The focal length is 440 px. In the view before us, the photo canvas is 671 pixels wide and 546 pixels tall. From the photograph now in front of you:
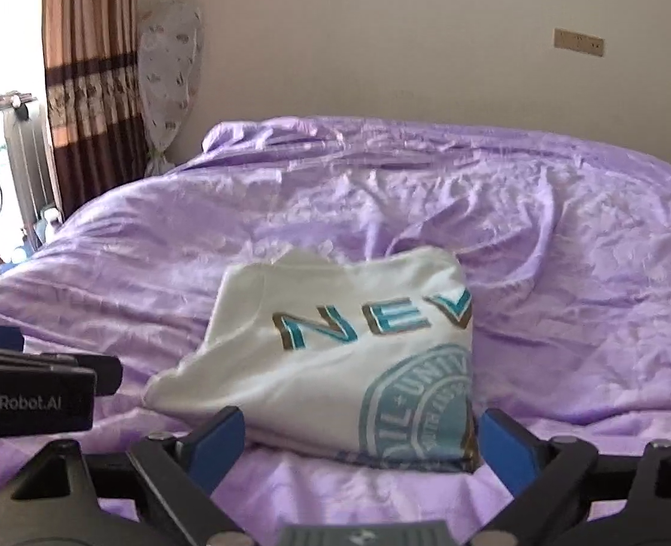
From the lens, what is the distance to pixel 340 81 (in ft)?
6.531

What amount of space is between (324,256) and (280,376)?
29.5cm

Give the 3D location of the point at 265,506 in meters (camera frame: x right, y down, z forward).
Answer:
(-0.040, 0.127, 0.222)

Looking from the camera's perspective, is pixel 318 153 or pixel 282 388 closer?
pixel 282 388

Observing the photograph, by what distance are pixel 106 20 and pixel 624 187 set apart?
2.039m

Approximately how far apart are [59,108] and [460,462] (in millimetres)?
1812

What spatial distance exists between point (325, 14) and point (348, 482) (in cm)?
209.0

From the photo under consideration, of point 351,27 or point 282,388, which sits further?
point 351,27

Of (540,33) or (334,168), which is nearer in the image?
(334,168)

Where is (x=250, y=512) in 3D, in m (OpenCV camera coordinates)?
(-0.049, 0.130, 0.219)

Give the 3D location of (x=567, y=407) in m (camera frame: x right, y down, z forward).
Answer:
(0.190, 0.108, 0.322)

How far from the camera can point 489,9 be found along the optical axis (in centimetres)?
170.5

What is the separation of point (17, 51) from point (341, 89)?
1.598m

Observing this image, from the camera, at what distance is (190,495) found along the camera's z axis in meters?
0.068

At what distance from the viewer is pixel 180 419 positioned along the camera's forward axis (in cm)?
30.4

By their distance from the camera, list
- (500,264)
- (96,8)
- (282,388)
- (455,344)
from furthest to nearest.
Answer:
(96,8) → (500,264) → (455,344) → (282,388)

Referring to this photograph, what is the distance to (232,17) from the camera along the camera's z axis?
1910mm

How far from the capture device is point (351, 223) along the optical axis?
68.9 cm

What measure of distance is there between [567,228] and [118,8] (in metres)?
2.049

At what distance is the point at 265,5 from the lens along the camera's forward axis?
186.8cm

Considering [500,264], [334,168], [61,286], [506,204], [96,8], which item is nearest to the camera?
[61,286]

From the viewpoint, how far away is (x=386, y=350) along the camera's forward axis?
366mm

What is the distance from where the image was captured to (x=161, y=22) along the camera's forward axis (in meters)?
1.811
